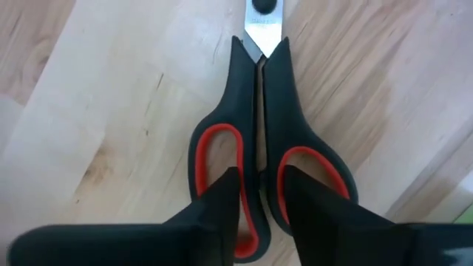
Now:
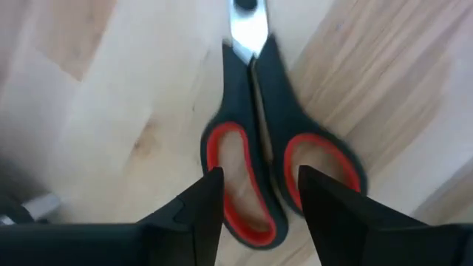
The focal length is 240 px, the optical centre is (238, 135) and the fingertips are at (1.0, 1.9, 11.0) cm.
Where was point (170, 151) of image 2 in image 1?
[123, 178]
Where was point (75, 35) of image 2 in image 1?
[18, 56]
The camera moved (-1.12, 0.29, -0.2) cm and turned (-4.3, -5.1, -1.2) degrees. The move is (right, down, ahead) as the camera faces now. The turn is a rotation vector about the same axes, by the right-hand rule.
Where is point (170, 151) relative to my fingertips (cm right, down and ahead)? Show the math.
Match in image 1: (123, 178)
Lens distortion: small
Corrected for the turn = (123, 178) rotated by (4.3, 5.1, 1.2) degrees = (149, 156)
Shift in x = 149 - 170 = -21 px
Pixels from centre = 149 - 238 = -89 px
Depth = (focal length × move right - pixels from centre × move ahead) / shift = (240 × (-1.12) - (-89) × (-0.2)) / (-21) = (-268.8 - 17.8) / (-21) = -286.6 / (-21) = 13.6 cm
Right of the camera = (x - centre x) × depth / focal length = (170 - 238) × 13.6 / 240 = -3.9 cm
Down from the camera = (y - centre y) × depth / focal length = (151 - 135) × 13.6 / 240 = 0.9 cm
Offset = (right, down, depth) - fingertips = (-3.9, 0.9, 13.6) - (1.0, 1.9, 11.0) = (-4.9, -1.0, 2.6) cm
Between the fingers? no
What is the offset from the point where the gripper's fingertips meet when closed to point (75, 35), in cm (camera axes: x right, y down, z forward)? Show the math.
Match in image 1: (18, 56)
Lens distortion: small
Corrected for the turn = (18, 56) rotated by (4.3, 5.1, 1.2) degrees = (51, 38)
Shift in x = 51 - 75 = -24 px
Pixels from centre = 51 - 238 = -187 px
Depth = (focal length × move right - pixels from centre × move ahead) / shift = (240 × (-1.12) - (-187) × (-0.2)) / (-24) = (-268.8 - 37.4) / (-24) = -306.2 / (-24) = 12.8 cm
Right of the camera ≈ -8.9 cm
Down from the camera ≈ -5.4 cm
Offset = (right, down, depth) - fingertips = (-8.9, -5.4, 12.8) - (1.0, 1.9, 11.0) = (-9.9, -7.3, 1.8) cm
Between the fingers? no
